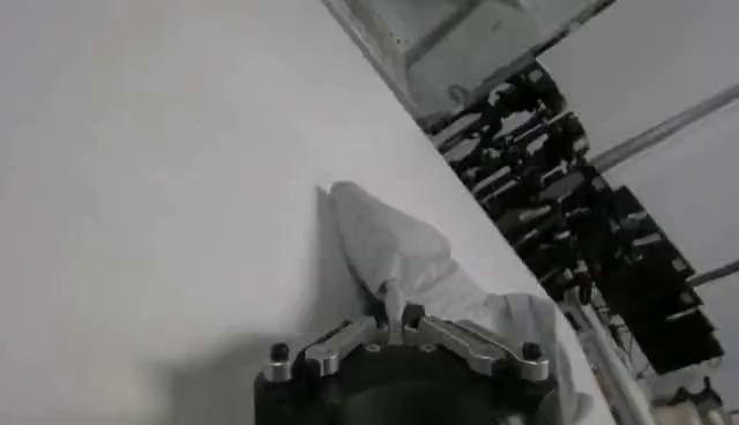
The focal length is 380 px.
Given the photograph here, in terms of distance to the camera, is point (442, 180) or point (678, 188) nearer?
point (442, 180)

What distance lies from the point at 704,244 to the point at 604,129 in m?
1.156

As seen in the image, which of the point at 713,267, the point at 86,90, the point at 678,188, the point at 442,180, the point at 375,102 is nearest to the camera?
the point at 86,90

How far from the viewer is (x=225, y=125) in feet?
0.700

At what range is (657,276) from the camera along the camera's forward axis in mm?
1585

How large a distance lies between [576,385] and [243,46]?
696 mm

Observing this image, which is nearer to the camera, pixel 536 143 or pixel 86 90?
pixel 86 90

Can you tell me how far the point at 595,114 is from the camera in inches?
66.70

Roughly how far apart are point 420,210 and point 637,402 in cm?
138.3

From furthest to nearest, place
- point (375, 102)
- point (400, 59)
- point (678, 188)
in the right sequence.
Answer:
point (678, 188), point (400, 59), point (375, 102)

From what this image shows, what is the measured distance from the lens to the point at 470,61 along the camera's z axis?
955 mm

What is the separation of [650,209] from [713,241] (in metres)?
0.541

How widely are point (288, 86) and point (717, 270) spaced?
3001 mm

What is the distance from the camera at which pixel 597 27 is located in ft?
4.754

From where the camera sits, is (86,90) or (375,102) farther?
(375,102)

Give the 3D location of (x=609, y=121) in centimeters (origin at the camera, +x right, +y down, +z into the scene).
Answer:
(108.3, -43.5, 171.7)

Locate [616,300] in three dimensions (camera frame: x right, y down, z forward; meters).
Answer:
(1.080, 0.366, 1.665)

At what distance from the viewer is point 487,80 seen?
33.61 inches

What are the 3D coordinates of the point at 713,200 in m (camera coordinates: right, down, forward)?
(1.819, -0.092, 2.009)

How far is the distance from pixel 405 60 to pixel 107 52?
1144 millimetres

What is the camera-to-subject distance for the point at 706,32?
148.3cm

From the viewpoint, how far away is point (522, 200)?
60.64 inches

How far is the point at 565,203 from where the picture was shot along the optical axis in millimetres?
1445
